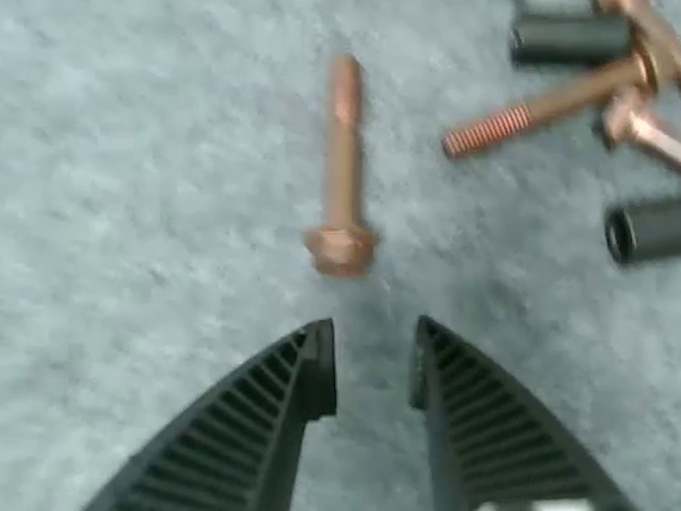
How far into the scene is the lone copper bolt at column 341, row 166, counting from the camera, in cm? 19 cm
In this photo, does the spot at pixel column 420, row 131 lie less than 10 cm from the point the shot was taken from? no
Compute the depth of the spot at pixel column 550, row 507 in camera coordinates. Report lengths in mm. 76 mm
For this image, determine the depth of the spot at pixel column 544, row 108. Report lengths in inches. 7 in
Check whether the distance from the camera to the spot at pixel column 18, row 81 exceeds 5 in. yes
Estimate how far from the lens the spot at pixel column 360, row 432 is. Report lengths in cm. 17 cm
